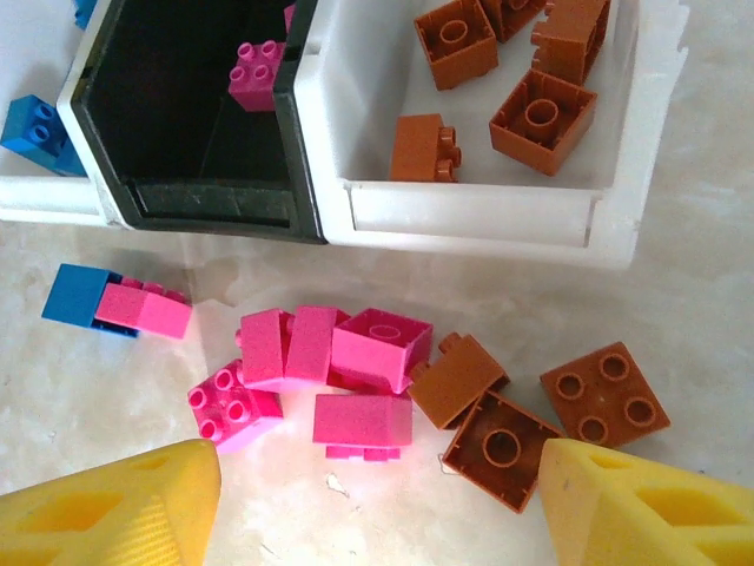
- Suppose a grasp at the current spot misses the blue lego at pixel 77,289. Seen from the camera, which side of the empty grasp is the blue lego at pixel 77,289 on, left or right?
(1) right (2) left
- (2)
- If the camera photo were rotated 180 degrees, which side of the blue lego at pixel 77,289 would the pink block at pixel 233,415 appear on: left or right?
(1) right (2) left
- (2)
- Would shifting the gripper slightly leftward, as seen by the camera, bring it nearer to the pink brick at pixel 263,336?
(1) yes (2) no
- (1)
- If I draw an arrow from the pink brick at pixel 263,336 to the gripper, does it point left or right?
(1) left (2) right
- (2)
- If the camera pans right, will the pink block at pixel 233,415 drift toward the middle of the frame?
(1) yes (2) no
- (2)
